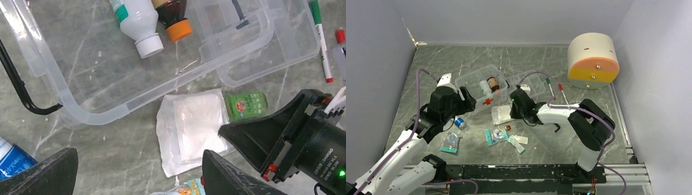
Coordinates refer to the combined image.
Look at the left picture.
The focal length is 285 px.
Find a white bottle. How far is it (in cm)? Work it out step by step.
Pixel: (130, 6)
Endpoints: (116, 17), (151, 2)
Apparent span = √((151 − 116)² + (17 − 2)²) = 38 px
True span ≈ 4.2 cm
Depth = focal length × true span ÷ apparent span = 285 × 4.2 ÷ 38 = 31.5 cm
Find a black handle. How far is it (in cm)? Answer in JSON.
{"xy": [5, 56], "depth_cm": 22.7}
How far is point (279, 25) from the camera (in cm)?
44.5
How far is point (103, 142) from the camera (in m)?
0.322
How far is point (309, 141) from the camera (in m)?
0.267
